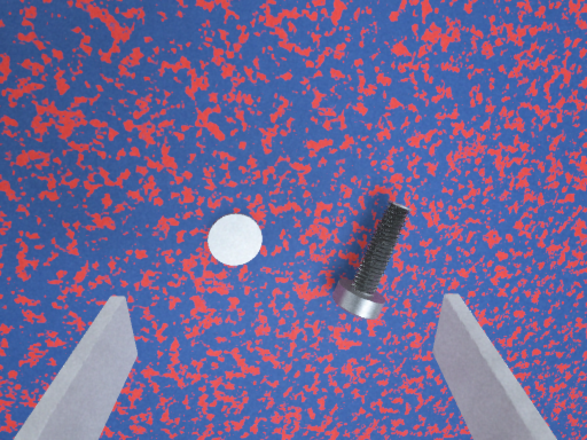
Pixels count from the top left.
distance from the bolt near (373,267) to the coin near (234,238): 5.1 cm
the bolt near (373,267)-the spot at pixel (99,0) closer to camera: The spot at pixel (99,0)
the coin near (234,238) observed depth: 14.0 cm
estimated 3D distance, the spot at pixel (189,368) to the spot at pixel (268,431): 4.8 cm
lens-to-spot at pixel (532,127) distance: 15.8 cm
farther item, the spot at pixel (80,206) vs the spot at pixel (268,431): The spot at pixel (268,431)
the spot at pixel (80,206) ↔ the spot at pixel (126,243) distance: 1.8 cm
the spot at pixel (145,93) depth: 12.3 cm
